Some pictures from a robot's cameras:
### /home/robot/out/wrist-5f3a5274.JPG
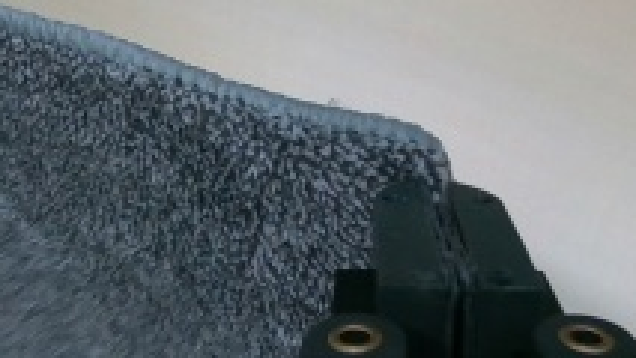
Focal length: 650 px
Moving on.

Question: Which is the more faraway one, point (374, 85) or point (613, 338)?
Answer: point (374, 85)

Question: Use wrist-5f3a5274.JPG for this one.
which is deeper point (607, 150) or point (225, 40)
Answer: point (225, 40)

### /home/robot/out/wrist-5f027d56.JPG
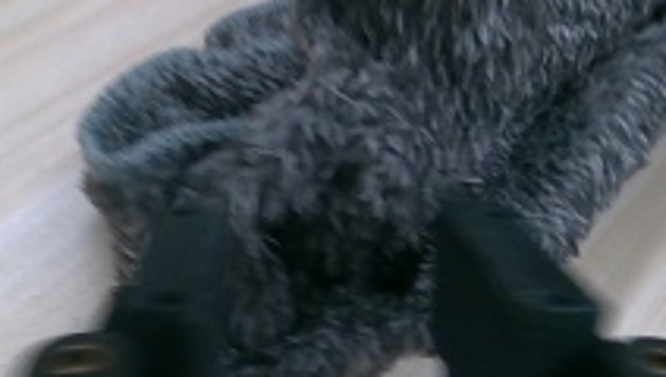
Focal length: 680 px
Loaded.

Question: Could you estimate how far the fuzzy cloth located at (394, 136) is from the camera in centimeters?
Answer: ~11.8 centimeters

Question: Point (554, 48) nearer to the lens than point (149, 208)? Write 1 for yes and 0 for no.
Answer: 0

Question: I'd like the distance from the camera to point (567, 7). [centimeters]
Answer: ~15.3 centimeters

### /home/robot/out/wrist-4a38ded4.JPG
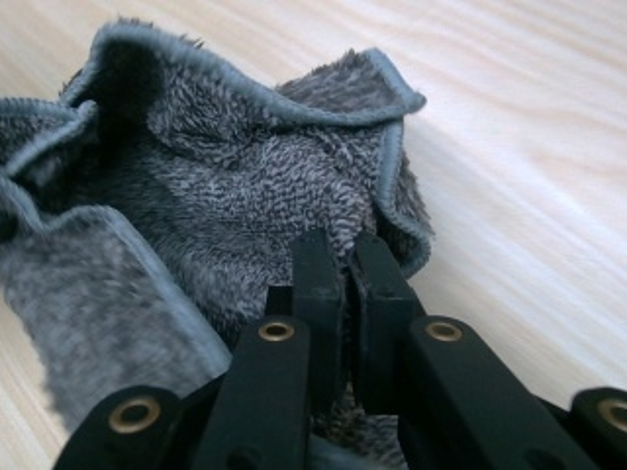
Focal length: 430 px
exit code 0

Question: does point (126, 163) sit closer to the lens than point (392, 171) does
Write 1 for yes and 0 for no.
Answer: 0

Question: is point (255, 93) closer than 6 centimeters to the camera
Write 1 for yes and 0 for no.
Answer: 0

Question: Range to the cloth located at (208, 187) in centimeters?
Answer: ~13.8 centimeters

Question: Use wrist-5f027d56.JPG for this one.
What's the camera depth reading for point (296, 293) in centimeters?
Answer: ~12.3 centimeters

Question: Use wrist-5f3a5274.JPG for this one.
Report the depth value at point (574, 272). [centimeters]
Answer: ~21.1 centimeters

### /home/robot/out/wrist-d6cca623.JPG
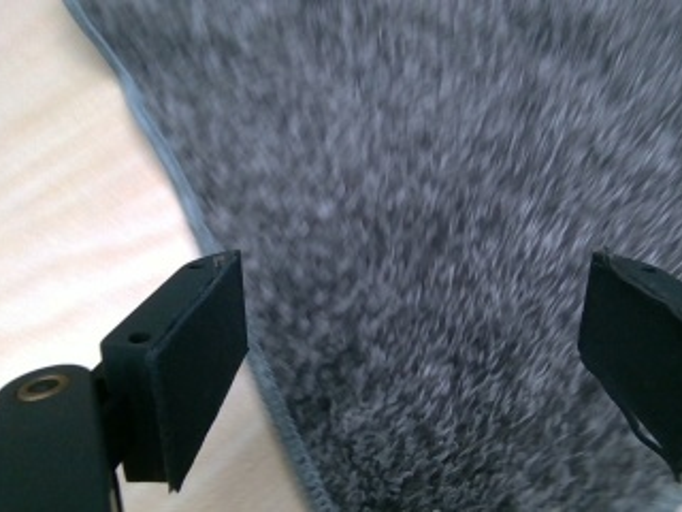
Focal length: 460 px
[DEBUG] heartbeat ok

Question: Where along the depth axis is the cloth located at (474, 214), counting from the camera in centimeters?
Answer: ~14.2 centimeters

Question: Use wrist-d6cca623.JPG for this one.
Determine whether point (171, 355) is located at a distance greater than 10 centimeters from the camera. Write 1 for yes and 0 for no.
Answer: 0

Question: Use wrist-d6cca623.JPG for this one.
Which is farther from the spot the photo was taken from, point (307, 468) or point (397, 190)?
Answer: point (397, 190)

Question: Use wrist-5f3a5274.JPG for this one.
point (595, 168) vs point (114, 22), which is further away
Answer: point (114, 22)

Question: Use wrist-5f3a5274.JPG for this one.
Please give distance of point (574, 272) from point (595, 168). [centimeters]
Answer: ~4.3 centimeters

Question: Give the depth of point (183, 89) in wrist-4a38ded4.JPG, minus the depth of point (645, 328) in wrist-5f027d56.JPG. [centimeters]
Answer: -5.6 centimeters

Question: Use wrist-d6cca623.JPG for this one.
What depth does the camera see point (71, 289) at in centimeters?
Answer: ~13.9 centimeters

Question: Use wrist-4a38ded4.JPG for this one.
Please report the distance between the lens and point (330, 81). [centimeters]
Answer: ~14.9 centimeters

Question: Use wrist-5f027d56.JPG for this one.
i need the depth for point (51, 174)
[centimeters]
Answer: ~16.2 centimeters

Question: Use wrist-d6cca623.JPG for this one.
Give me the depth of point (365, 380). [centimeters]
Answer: ~12.3 centimeters

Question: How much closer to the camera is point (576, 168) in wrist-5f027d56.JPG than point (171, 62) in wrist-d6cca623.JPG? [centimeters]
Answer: 3.4 centimeters

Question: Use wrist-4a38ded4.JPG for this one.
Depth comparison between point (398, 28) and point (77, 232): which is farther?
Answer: point (398, 28)

